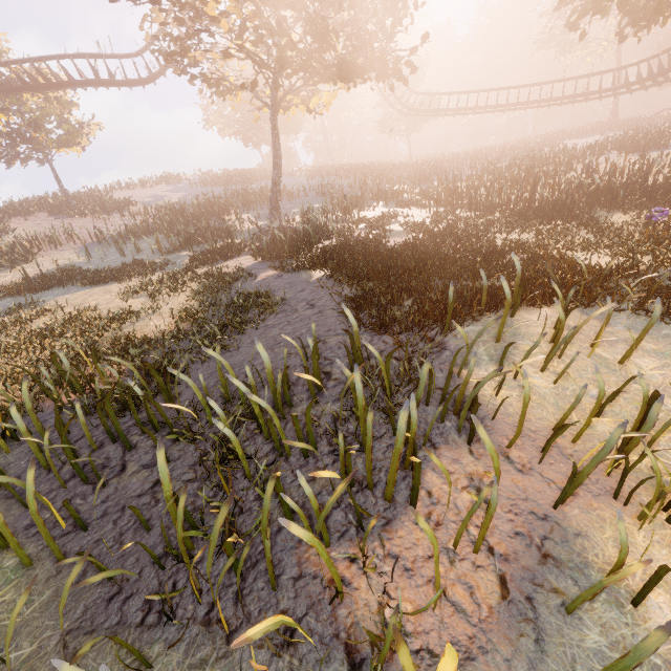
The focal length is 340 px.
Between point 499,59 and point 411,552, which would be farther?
point 499,59

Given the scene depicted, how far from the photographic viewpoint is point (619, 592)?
2682mm

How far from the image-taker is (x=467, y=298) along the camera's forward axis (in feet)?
22.0

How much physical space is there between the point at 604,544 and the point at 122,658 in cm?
402

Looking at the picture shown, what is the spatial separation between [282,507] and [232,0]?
15.7m

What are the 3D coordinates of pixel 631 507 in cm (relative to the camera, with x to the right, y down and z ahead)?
(301, 176, 341)

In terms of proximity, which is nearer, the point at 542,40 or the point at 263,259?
the point at 263,259

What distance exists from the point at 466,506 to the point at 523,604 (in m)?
0.80

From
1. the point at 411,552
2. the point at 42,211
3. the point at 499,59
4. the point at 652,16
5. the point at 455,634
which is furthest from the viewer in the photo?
the point at 499,59

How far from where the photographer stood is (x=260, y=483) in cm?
338

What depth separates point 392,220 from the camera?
1722 cm

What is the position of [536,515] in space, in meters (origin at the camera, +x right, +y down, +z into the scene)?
(1.92, 1.72, 3.20)

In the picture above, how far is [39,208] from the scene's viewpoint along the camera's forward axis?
3075 centimetres

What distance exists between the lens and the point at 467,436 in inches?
159

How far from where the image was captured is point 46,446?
11.6ft

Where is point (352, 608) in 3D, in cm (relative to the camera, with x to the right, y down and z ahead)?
(13, 200, 245)

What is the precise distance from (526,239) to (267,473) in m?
11.7

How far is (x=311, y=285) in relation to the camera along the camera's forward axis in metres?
9.94

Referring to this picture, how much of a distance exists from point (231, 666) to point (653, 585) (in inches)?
121

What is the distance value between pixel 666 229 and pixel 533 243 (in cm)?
338

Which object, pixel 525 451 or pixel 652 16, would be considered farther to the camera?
pixel 652 16

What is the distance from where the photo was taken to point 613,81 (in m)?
27.8

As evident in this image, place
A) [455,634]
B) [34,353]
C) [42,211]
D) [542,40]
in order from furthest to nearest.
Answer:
[542,40] → [42,211] → [34,353] → [455,634]
